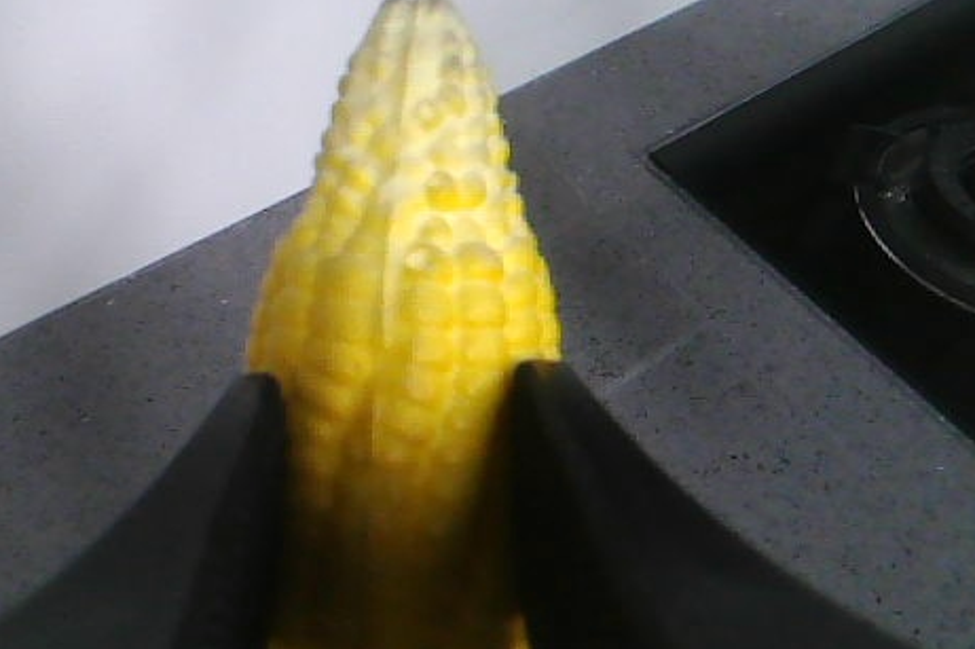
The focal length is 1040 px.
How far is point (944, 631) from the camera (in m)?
0.499
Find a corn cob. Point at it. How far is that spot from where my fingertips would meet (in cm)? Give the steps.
Where the fingertips would meet: pixel (397, 436), depth ≈ 12.0 cm
Corn cob: pixel (407, 294), depth ≈ 10.6 cm
Ahead = object depth - fingertip depth = 10.6 - 12.0 = -1.4 cm
Right of the fingertips ≈ 0.1 cm
Down from the fingertips ≈ -1.8 cm
Total distance = √(ahead² + right² + down²) = √((-1.4)² + 0.1² + (-1.8)²) = 2.3 cm
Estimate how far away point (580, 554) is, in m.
0.080
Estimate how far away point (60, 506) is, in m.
0.543
